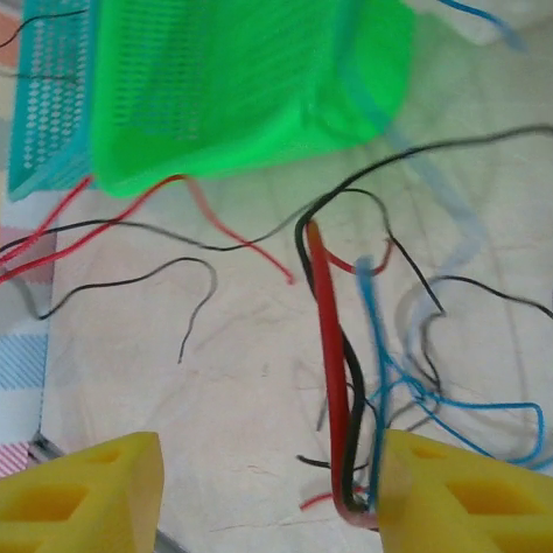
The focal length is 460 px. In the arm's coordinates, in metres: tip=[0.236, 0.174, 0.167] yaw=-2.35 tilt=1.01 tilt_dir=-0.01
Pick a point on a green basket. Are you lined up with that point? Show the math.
Green basket: pixel (214, 88)
Going straight down, the gripper lands at: (538, 406)
Gap right in the image ≈ -0.221 m
Gap up in the image ≈ 0.259 m
Image right, in the arm's axes = (cos(yaw), sin(yaw)) = (cos(-2.35), sin(-2.35)) = (-0.703, -0.711)
Image up, in the arm's axes = (-sin(yaw), cos(yaw)) = (0.711, -0.703)
Move = gap right × image right + gap up × image up = -0.221 × (-0.703, -0.711) + 0.259 × (0.711, -0.703) = (0.340, -0.025) m
Target = tip + move = (0.236, 0.174) + (0.340, -0.025) = (0.576, 0.149) m
Distance to move = √(0.340² + (-0.025)²) = 0.341 m
Lined up (within 0.02 m)? 0.341 ≥ 0.02, so no
